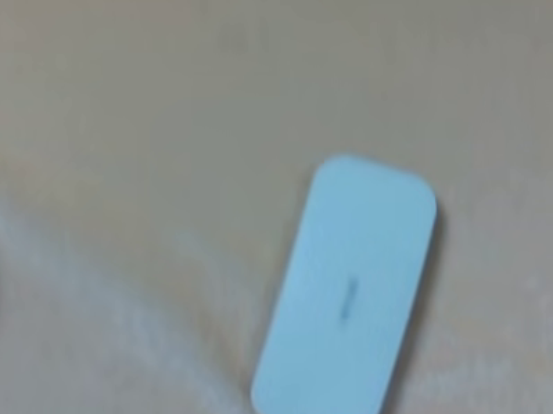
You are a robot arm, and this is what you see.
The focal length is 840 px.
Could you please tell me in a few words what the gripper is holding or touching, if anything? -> Nothing visible; no gripper in view
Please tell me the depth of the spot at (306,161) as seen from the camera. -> 0.413 meters
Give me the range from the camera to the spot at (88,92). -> 0.399 meters
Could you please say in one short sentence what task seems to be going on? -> The camera seems to be looking down at a single object, perhaps to pick it up, but the task isn't clear from this photo.
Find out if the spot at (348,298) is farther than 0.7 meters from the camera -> no
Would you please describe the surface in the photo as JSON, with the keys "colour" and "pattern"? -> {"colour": "greyish beige", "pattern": "mostly plain"}
